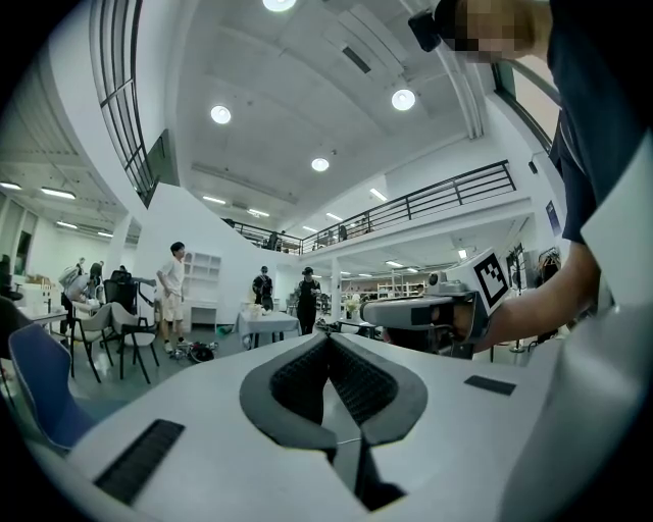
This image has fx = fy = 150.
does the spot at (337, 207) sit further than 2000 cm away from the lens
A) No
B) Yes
A

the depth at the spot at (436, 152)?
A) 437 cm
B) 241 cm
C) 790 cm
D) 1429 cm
A

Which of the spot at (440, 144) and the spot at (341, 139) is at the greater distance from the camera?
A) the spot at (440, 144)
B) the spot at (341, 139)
B

